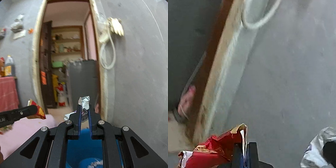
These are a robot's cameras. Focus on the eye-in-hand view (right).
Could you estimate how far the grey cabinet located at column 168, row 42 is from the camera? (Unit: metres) 0.99
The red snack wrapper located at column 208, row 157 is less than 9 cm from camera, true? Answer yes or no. no
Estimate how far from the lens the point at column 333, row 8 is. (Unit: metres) 0.62
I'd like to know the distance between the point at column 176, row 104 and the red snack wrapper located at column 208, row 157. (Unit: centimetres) 120
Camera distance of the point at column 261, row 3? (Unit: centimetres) 83
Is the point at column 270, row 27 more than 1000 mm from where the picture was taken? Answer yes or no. no
